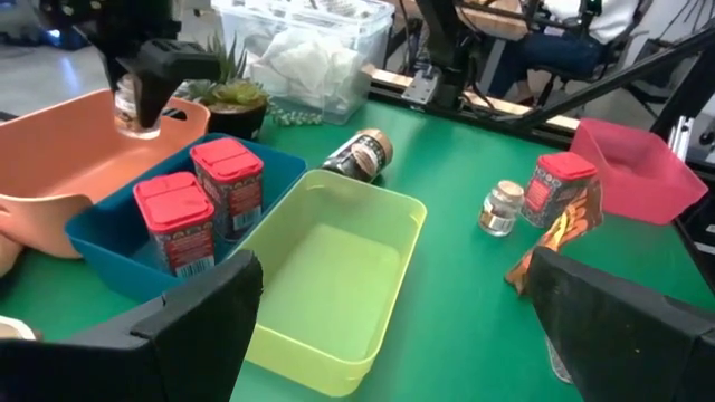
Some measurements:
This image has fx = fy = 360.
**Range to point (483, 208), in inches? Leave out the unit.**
17.2

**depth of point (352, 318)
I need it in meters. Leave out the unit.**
0.317

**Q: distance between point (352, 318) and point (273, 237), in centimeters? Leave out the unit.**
10.1

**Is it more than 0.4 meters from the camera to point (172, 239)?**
no

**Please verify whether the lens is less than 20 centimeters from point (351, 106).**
no

